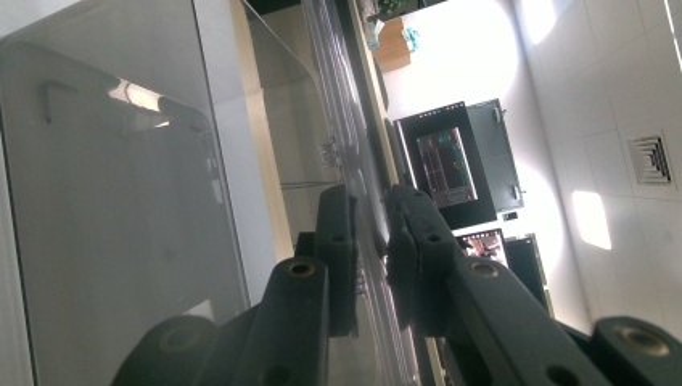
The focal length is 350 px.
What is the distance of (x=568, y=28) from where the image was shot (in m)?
3.048

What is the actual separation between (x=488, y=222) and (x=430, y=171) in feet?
1.189

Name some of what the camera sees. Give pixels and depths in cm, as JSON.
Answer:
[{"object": "monitor", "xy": [446, 166], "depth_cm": 170.5}]

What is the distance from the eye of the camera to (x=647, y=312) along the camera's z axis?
2861mm

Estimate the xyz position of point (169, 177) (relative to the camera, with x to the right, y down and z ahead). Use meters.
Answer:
(-0.116, -0.010, 0.236)

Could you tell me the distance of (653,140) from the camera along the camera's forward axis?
95.68 inches

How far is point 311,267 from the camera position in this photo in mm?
72

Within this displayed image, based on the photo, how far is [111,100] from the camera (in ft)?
0.667

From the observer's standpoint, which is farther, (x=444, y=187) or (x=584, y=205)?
(x=584, y=205)

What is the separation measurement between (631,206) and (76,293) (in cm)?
358.8

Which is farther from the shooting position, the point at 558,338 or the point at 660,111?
the point at 660,111

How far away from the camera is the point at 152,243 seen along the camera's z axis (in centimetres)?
20.8

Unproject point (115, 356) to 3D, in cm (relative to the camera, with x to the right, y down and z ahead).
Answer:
(-10.9, 8.0, 16.8)

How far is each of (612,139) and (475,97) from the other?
1420mm

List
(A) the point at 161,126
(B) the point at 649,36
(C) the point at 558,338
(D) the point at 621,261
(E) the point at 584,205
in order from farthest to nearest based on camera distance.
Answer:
(E) the point at 584,205 > (D) the point at 621,261 > (B) the point at 649,36 > (A) the point at 161,126 > (C) the point at 558,338

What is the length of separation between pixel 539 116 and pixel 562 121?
1.123ft

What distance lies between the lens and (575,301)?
12.033 ft

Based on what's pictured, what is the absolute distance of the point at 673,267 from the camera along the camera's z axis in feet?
8.240
